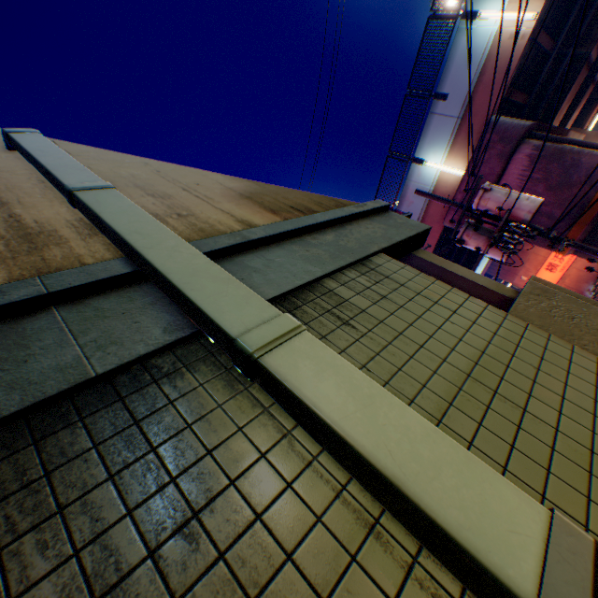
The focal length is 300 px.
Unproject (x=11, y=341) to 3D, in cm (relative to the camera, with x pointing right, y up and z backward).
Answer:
(-126, -19, -131)

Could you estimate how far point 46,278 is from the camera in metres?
1.57

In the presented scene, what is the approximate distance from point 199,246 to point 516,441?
210 cm

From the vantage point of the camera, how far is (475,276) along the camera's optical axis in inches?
125

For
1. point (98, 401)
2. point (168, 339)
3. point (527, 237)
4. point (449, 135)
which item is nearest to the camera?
point (98, 401)

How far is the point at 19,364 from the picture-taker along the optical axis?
4.00ft

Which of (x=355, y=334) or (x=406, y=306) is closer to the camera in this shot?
(x=355, y=334)

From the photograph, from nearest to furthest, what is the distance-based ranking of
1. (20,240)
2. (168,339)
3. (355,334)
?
(168,339), (355,334), (20,240)

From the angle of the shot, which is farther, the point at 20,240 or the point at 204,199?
the point at 204,199

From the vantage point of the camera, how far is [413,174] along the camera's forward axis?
1420 centimetres

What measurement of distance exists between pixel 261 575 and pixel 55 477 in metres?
0.71

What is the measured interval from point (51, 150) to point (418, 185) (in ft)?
47.3

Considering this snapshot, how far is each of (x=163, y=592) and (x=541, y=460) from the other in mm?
1470

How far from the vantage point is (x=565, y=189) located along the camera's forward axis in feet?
33.7

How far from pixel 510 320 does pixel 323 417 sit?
6.14 feet

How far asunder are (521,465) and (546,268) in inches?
1226

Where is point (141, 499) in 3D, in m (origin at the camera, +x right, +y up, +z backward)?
(-0.50, -0.63, -0.94)

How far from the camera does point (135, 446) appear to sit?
107 centimetres

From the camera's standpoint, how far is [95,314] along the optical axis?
1520 mm

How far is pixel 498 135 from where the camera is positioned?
36.0 feet

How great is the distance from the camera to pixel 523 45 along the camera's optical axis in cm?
1035

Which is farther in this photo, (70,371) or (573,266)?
(573,266)

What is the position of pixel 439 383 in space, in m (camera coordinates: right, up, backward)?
(0.73, -0.44, -1.54)
